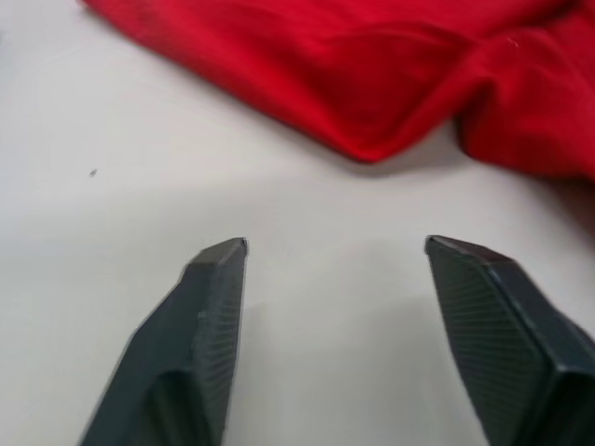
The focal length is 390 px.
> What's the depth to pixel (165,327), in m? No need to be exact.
~0.06 meters
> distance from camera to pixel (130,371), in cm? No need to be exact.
~6 centimeters
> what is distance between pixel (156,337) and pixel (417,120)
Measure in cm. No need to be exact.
~11 centimeters
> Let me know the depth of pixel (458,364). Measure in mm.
~80 millimeters
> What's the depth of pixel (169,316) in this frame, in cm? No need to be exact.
~6 centimeters
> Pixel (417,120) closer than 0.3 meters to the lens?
yes
